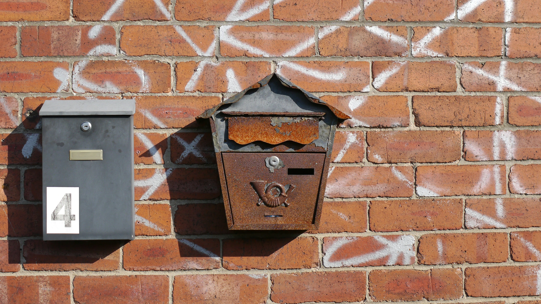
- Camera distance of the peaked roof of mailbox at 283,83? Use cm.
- The depth is 123.4 centimeters.
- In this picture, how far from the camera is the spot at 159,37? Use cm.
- I'd estimate 134.2 centimeters.
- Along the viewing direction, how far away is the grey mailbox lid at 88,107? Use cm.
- 124.6 centimeters, roughly.
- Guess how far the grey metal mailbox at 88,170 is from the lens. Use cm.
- It's 124.1 centimeters away.
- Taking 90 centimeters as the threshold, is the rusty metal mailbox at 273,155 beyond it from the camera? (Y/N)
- Y.
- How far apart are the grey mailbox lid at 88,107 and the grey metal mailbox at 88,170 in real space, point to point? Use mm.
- Approximately 144 millimeters.
